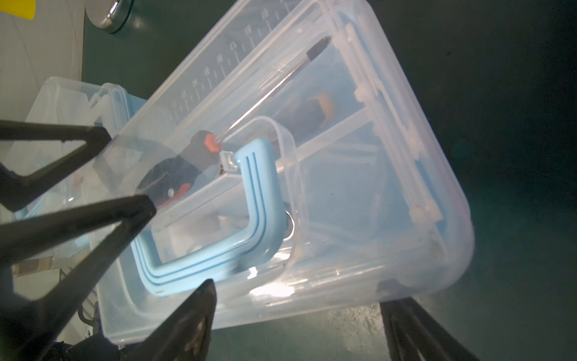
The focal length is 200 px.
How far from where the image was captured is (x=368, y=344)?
189 mm

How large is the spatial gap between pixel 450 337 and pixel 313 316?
177mm

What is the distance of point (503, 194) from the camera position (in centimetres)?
14.8

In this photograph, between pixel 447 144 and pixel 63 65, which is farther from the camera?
pixel 63 65

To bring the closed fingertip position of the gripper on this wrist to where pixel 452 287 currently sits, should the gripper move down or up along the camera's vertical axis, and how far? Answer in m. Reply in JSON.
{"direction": "down", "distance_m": 0.030}

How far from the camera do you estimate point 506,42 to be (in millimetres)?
148

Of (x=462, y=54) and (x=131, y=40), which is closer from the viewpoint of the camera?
(x=462, y=54)

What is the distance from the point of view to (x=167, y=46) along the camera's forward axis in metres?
0.332

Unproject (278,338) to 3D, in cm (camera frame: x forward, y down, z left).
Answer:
(23.3, 17.2, 1.3)

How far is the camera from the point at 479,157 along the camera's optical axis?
0.154 metres

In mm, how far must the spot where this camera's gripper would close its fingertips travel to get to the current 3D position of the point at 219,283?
118

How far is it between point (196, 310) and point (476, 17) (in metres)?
0.255

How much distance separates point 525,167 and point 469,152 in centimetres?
3.3

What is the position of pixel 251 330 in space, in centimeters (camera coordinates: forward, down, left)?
(25.1, 17.6, 4.8)

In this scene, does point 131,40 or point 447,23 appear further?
point 131,40

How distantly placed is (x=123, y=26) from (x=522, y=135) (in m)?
0.610

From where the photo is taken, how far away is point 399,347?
3.14 inches

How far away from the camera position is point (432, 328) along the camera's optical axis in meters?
0.066

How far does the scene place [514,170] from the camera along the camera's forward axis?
0.477 feet

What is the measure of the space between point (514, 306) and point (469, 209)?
2.66 inches

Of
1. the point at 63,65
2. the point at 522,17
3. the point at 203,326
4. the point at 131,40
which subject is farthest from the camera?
the point at 63,65

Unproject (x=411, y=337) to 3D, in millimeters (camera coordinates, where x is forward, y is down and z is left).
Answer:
(71, 52, -43)

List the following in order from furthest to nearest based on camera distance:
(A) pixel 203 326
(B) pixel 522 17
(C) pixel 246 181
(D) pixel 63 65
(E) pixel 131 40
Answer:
(D) pixel 63 65
(E) pixel 131 40
(B) pixel 522 17
(C) pixel 246 181
(A) pixel 203 326

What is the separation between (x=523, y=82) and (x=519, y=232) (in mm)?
100

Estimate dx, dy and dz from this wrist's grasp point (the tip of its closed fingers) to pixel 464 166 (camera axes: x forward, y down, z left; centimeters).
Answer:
(6.3, -6.0, -13.7)

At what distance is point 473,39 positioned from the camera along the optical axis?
15.6 cm

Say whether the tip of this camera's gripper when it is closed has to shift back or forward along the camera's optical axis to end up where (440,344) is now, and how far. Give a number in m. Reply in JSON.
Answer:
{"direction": "back", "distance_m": 0.035}
